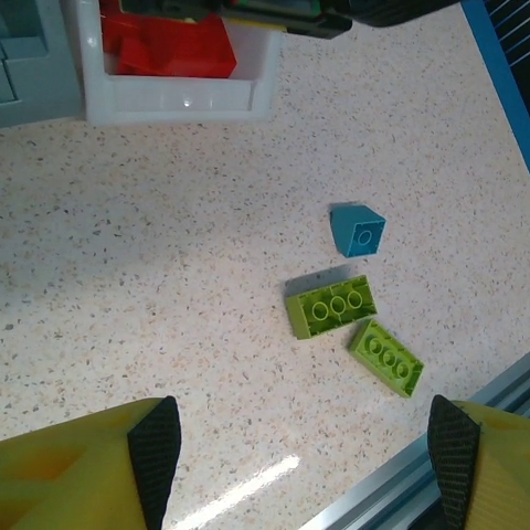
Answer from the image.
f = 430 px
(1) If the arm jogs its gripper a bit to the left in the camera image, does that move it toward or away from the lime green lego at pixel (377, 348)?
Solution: away from
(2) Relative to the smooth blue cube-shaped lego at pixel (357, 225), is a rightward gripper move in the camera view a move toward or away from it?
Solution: toward
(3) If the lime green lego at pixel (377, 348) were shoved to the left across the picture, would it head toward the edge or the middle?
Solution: the middle
